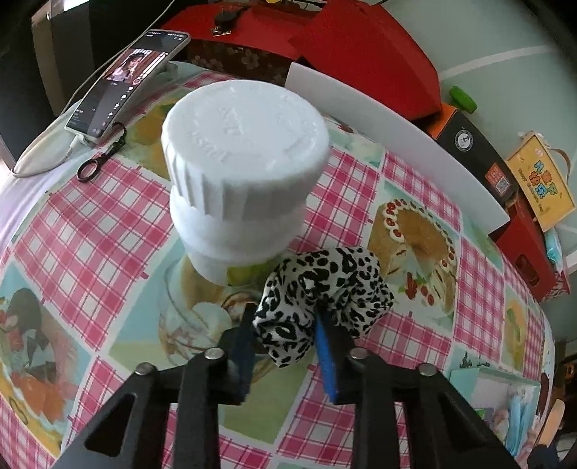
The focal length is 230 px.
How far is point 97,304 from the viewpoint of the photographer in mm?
102

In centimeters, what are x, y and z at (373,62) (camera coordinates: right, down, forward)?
(10.4, -21.3, 21.1)

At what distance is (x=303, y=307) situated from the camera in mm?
107

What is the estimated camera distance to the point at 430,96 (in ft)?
0.694

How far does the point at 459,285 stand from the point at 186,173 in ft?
0.812

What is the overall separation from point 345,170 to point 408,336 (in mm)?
149

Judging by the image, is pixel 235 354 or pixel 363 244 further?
pixel 363 244

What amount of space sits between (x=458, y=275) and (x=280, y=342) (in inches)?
7.89

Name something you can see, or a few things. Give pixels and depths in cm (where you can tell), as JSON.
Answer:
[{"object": "white-capped bottle", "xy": [243, 173], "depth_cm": 5.0}, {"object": "black clip", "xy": [96, 164], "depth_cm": 14.1}, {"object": "phone", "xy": [130, 79]}, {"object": "black-and-white leopard-print scrunchie", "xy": [322, 294], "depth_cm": 11.1}]

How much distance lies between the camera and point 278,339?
99mm

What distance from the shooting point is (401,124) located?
0.811 ft

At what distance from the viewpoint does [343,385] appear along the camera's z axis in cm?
6.3

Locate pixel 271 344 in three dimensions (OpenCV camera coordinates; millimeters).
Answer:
(-8, 52, 100)

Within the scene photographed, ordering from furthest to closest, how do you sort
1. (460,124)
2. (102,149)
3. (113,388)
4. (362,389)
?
(460,124)
(102,149)
(113,388)
(362,389)

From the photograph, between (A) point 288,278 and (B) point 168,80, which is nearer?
(A) point 288,278

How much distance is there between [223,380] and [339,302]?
0.235ft

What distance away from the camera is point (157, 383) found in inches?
2.26

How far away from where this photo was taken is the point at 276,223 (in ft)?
0.236
